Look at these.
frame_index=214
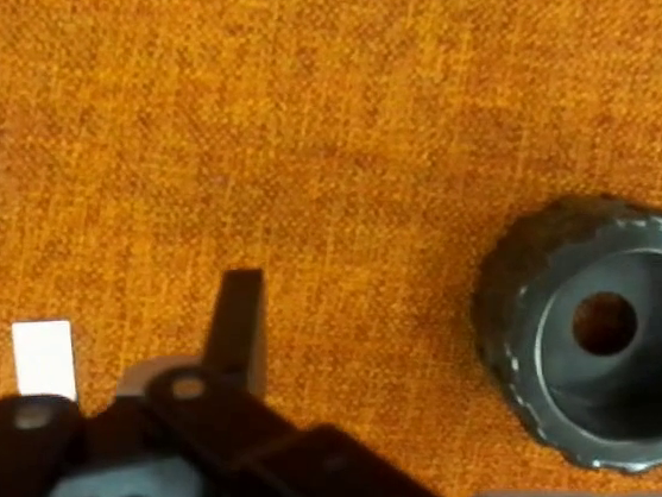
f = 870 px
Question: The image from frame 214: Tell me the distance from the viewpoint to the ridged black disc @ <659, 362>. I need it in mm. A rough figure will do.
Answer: The image puts the ridged black disc @ <659, 362> at a depth of 211 mm.

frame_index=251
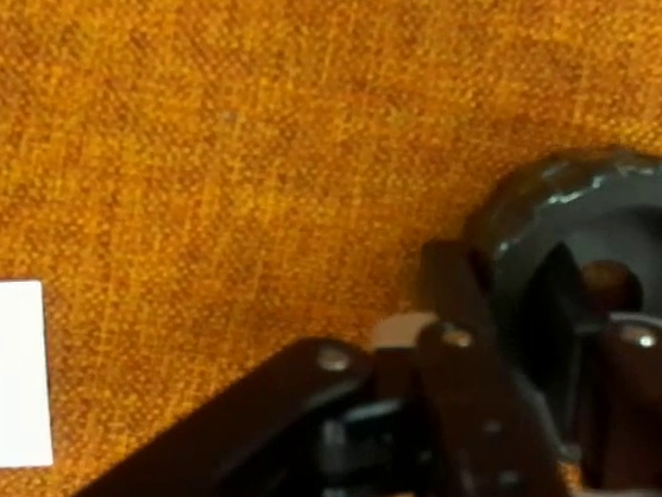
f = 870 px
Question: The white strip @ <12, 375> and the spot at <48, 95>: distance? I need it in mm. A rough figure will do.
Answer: The estimated distance from the spot at <48, 95> to the white strip @ <12, 375> is 57 mm.

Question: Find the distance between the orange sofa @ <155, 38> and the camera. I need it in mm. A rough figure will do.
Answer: From the lens, the orange sofa @ <155, 38> is about 174 mm away.

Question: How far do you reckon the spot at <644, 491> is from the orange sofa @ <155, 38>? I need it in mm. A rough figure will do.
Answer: A straight line from the spot at <644, 491> to the orange sofa @ <155, 38> would be 123 mm long.

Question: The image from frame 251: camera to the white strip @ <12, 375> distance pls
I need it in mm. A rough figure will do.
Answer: The image puts the white strip @ <12, 375> at a depth of 180 mm.

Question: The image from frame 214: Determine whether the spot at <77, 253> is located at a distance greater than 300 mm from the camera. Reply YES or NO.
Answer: NO.

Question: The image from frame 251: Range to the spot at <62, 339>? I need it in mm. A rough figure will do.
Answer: From the lens, the spot at <62, 339> is about 181 mm away.

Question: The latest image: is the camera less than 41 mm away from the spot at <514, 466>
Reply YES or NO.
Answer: NO.

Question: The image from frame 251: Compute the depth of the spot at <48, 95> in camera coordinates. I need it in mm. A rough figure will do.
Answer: The spot at <48, 95> lies at roughly 174 mm from the camera.

